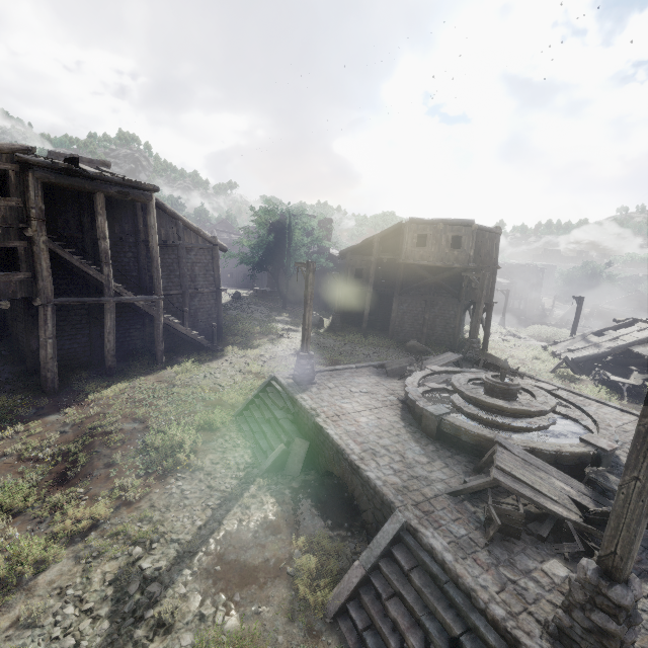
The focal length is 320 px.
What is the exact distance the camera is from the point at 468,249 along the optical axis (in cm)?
2270

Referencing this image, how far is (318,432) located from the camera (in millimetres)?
9852

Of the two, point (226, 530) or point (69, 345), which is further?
point (69, 345)

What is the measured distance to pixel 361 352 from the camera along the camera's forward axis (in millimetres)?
23078

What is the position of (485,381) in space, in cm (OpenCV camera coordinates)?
(541, 192, 1085)

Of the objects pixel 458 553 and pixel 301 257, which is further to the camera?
pixel 301 257

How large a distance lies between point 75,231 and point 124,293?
3.76 metres

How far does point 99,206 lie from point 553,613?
1917 centimetres

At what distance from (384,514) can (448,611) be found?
202 cm

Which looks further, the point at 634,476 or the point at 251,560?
the point at 251,560

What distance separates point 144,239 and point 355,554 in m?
18.2

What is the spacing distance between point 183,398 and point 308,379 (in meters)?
5.73

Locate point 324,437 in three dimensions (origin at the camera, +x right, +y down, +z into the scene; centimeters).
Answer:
(1, 334, 950)

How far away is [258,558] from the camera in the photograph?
7121 mm

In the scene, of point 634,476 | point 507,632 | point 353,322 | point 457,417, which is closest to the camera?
point 634,476

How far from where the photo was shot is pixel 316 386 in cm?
1280

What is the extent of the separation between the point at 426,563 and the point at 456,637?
101 centimetres

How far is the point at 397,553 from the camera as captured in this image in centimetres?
619

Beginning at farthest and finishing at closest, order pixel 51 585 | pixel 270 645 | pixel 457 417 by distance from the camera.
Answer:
pixel 457 417 > pixel 51 585 > pixel 270 645

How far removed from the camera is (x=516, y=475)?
22.8 ft

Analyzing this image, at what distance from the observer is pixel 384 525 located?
6578mm

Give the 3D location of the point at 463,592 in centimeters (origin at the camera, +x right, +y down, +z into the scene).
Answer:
(227, 438, 527)

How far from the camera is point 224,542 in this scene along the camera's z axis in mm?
7430
